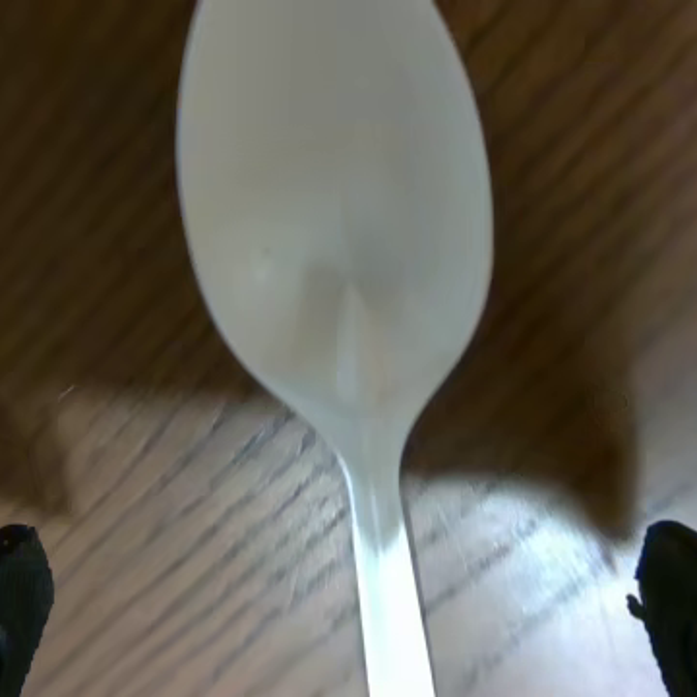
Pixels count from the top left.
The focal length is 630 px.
Input: Please give the horizontal and the vertical move that line up the jaws with the white handle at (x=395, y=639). I need it in inches.
Output: right: 0.4 and down: 0.7
Input: Please give the horizontal and the vertical move that line up the jaws with the white spoon. I need it in inches.
Output: right: 0.0 and up: 2.2
Input: how far away is the white handle from the camera in this shot
I need it in inches. Digits only.
Output: 4.2
